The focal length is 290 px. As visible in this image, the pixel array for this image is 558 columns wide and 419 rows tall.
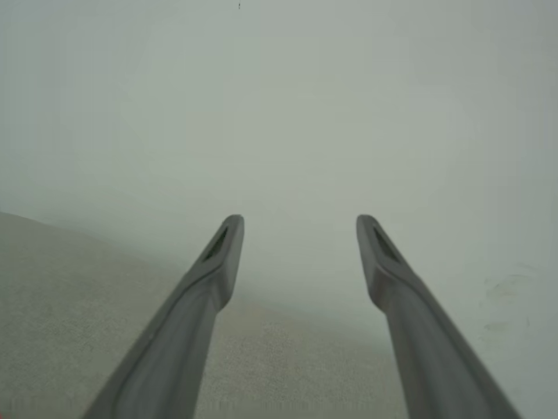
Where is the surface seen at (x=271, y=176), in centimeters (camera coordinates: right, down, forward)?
(-1.5, -7.1, 61.0)

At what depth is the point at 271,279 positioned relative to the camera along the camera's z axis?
2.190ft

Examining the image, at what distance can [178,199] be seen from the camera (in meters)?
0.690

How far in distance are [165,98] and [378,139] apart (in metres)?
0.465

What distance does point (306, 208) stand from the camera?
0.604 m

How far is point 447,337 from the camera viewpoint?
0.061 m

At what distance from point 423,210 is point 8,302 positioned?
66.8 cm

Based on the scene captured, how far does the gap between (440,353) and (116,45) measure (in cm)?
81.2

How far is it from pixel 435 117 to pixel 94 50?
75.2 cm

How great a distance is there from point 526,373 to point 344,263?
447 millimetres

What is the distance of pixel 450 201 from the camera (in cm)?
52.2

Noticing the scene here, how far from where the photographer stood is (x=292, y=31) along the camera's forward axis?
53.3 centimetres

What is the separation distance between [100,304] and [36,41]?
27.81 inches

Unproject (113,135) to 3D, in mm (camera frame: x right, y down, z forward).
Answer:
(-398, -178, 703)

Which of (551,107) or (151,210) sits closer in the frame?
(551,107)

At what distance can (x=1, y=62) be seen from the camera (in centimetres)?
75.4

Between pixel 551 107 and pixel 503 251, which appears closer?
pixel 551 107

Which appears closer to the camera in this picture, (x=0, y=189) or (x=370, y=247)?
(x=370, y=247)

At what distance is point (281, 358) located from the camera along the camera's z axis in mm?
396

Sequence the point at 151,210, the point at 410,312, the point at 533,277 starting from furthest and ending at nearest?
the point at 151,210 → the point at 533,277 → the point at 410,312

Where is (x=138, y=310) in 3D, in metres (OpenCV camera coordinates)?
(-0.204, 0.146, 0.425)

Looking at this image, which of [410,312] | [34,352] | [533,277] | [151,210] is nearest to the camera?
[410,312]

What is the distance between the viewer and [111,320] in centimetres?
39.6
